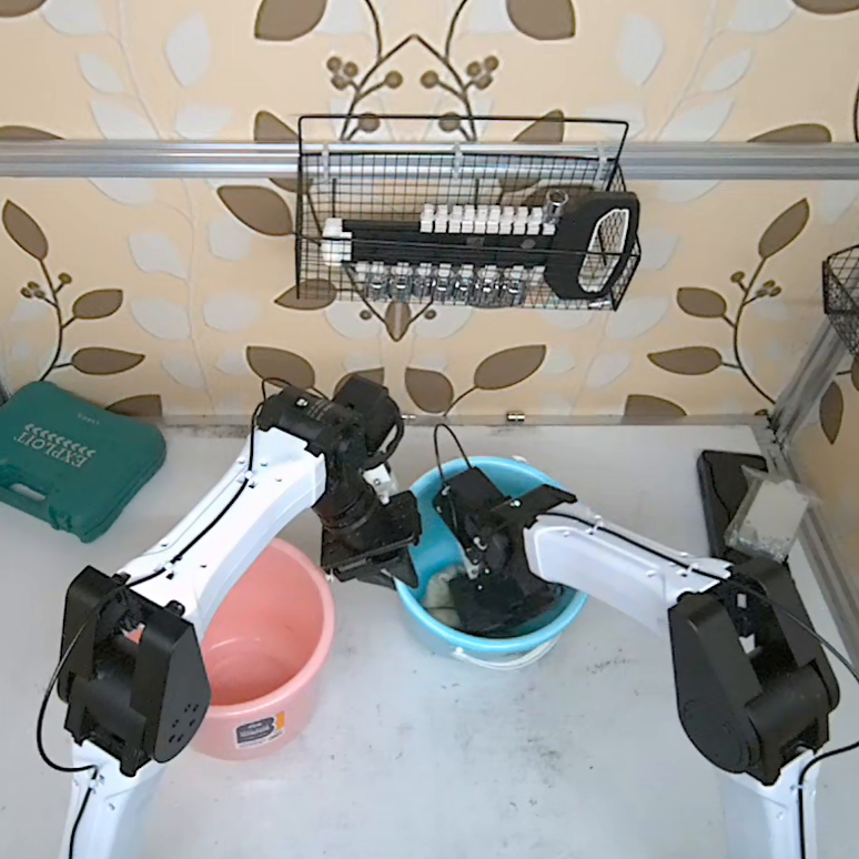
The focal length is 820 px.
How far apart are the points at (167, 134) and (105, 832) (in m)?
0.738
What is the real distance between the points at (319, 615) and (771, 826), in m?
0.420
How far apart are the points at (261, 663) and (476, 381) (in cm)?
53.4
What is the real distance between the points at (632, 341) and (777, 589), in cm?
67.0
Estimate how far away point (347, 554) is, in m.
0.792
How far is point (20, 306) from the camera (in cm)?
111.1
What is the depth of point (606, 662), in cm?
97.1
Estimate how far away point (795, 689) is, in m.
0.556
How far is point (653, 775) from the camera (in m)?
0.898
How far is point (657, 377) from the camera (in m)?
1.199
